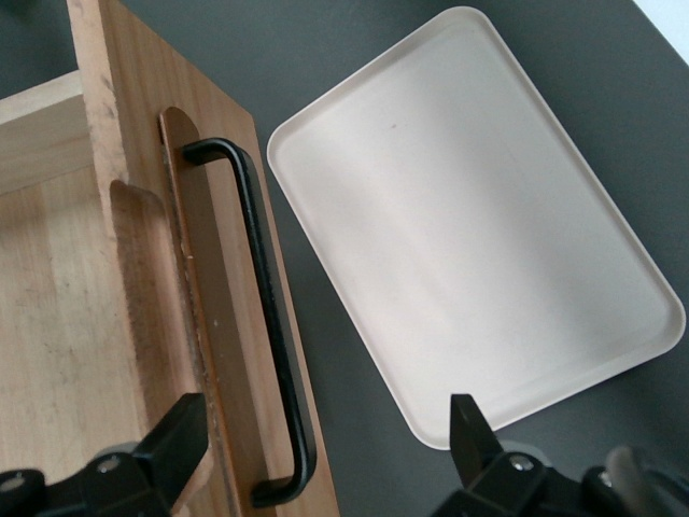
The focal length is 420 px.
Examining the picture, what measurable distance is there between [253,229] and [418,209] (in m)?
0.278

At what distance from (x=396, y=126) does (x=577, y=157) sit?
0.178 meters

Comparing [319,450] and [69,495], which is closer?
[69,495]

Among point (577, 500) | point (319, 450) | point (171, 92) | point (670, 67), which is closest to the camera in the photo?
point (577, 500)

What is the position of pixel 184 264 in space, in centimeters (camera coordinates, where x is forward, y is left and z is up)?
(17.6, 7.0, -0.2)

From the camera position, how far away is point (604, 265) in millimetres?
381

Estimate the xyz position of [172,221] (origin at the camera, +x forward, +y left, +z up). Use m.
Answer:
(0.177, 0.076, 0.016)

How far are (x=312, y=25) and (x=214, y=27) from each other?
12.7cm

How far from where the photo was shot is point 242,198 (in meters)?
0.178

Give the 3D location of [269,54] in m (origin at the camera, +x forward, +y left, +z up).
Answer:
(0.479, 0.093, 0.238)

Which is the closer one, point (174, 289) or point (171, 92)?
point (174, 289)

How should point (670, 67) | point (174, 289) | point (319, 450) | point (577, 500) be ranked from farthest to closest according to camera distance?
point (670, 67), point (319, 450), point (174, 289), point (577, 500)

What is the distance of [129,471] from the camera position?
3.90 inches

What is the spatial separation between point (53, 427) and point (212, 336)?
0.192 meters

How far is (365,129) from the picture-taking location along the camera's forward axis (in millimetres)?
446

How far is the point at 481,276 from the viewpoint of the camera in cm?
40.9

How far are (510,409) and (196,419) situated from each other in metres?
0.347

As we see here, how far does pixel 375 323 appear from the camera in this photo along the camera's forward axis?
0.435m

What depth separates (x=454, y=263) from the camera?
416 mm

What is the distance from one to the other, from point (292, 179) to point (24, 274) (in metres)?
0.262

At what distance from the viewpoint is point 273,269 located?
0.593 ft

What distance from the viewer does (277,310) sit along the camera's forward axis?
0.569 feet

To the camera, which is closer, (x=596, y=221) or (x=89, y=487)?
(x=89, y=487)
